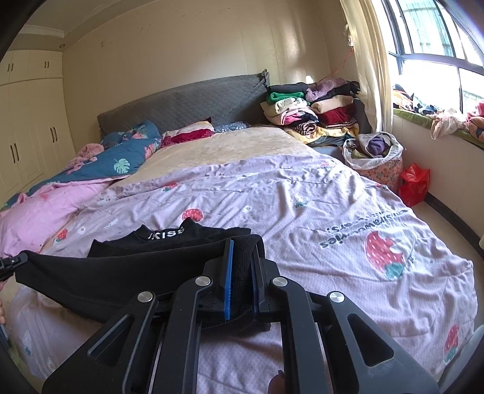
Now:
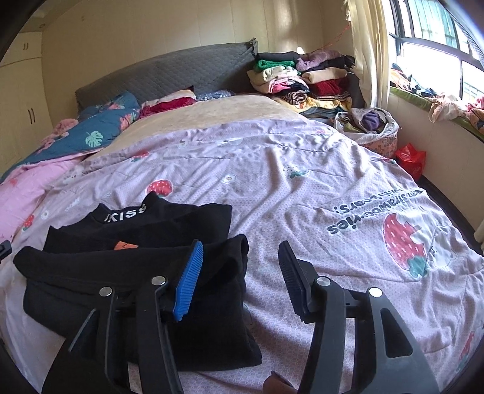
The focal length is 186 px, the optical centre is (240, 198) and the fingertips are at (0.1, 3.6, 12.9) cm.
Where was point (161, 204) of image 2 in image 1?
[197, 227]
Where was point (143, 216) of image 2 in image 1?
[182, 236]
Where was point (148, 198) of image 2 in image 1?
[185, 223]
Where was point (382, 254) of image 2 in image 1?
[362, 261]
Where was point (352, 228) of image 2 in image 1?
[339, 243]
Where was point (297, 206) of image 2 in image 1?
[298, 228]
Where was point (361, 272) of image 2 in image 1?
[342, 273]
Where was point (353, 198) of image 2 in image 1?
[343, 220]
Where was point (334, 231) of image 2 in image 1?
[325, 245]
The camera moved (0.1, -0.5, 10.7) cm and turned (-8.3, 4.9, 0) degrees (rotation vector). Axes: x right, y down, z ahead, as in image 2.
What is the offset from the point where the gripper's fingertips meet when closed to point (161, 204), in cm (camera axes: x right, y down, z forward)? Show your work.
Match in image 1: (197, 227)
Lens distortion: too large to triangulate
Estimated depth ≈ 29.7 cm
Right of the camera ≈ -13.4 cm
Down from the camera ≈ 1.0 cm
Offset = (right, down, depth) - fingertips = (-13.4, 1.0, 29.7) - (0.1, 3.6, 12.9) = (-13.5, -2.6, 16.8) cm
If I closed now, would that point be between the fingertips? no
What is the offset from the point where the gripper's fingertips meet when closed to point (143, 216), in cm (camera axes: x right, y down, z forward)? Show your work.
Match in image 1: (182, 236)
Lens distortion: too large to triangulate
Estimated depth ≈ 27.6 cm
Right of the camera ≈ -15.9 cm
Down from the camera ≈ 3.0 cm
Offset = (right, down, depth) - fingertips = (-15.9, 3.0, 27.6) - (0.1, 3.6, 12.9) = (-16.0, -0.6, 14.7) cm
If I closed now, would that point be between the fingertips? no
